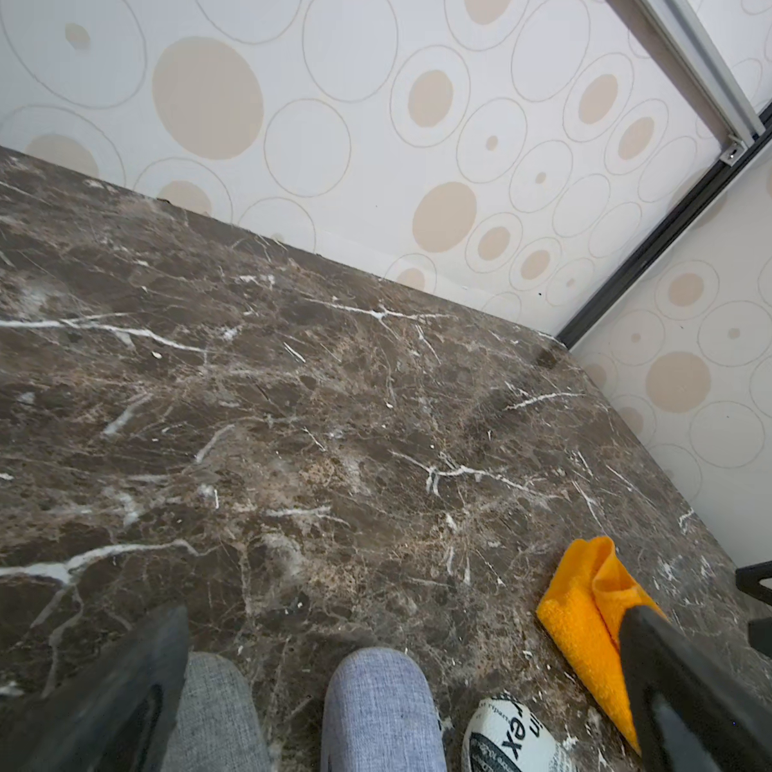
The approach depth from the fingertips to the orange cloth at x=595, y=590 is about 0.179m.
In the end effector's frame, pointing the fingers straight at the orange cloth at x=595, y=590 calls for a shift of 0.158m to the right and 0.209m down.
